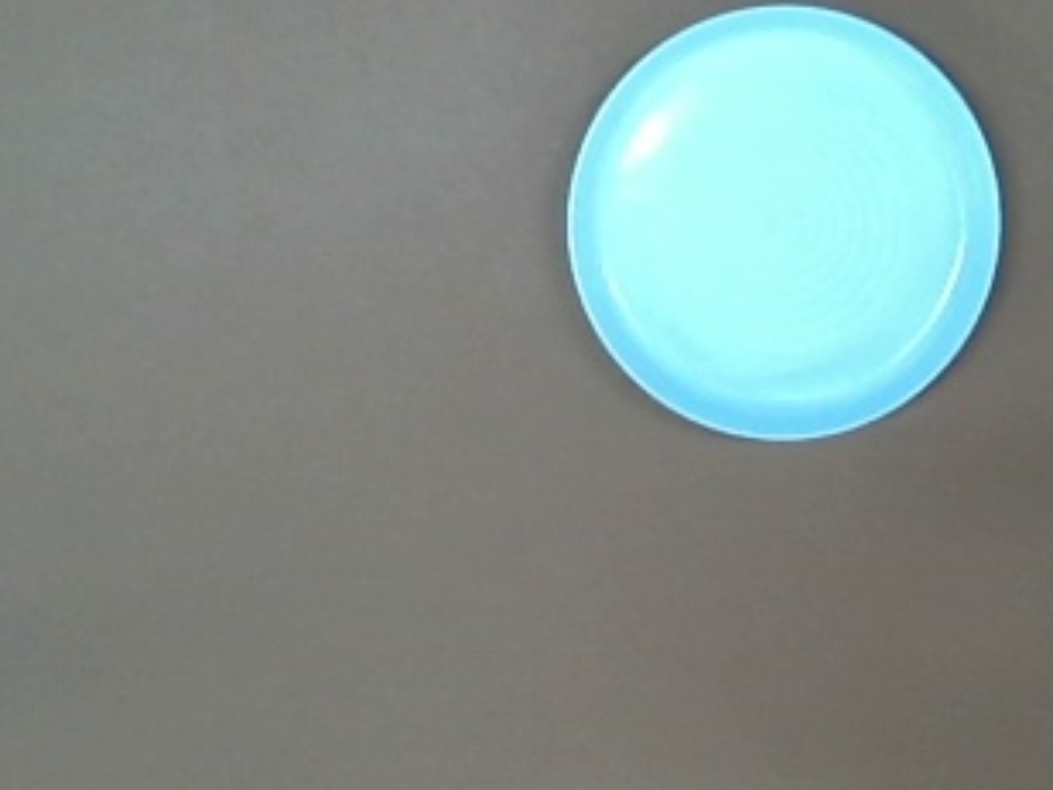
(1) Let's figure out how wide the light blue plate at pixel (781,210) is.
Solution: 18.7 cm.
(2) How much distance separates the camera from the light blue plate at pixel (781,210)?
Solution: 58.0 cm.
